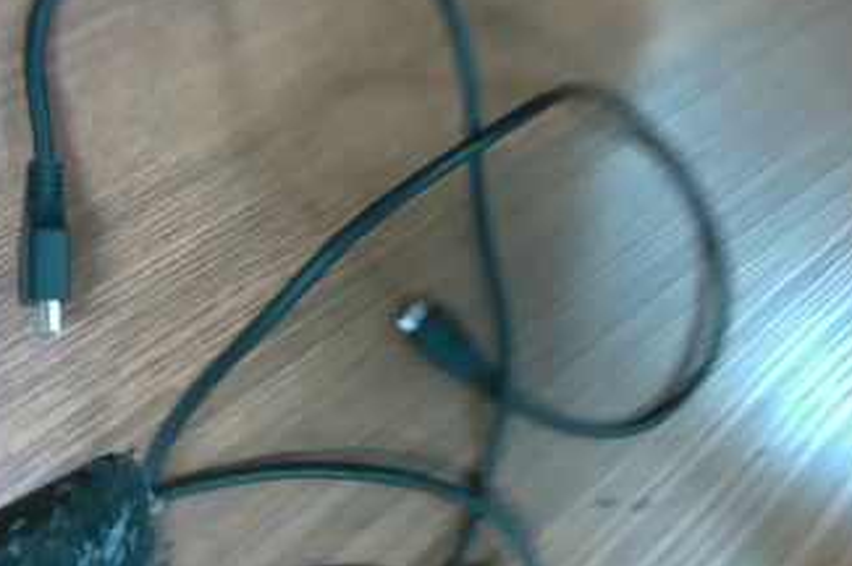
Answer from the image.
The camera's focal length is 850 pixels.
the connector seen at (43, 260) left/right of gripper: Left.
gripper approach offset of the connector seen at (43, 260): 5.4 inches.
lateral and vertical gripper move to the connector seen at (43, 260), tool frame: Left by 5.7 inches, then down by 1.9 inches.
